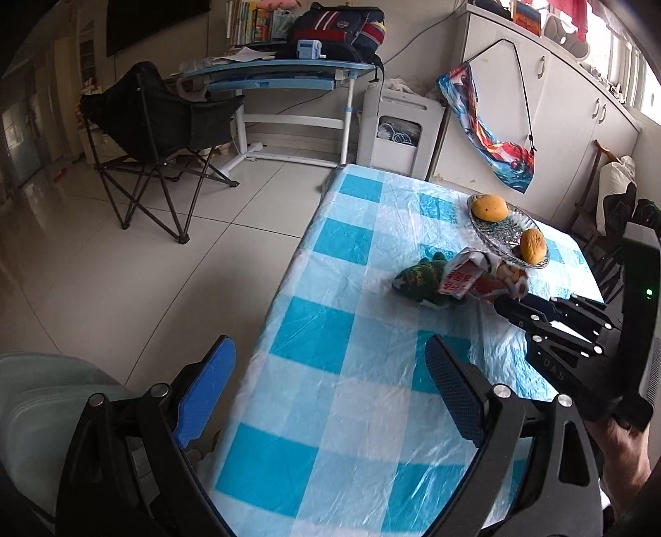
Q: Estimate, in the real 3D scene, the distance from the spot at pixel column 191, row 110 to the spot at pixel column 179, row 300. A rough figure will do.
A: Approx. 600mm
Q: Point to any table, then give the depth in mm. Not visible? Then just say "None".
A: column 330, row 413, 154mm
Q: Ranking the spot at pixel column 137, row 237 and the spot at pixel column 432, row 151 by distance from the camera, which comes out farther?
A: The spot at pixel column 432, row 151
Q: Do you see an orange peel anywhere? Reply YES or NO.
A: NO
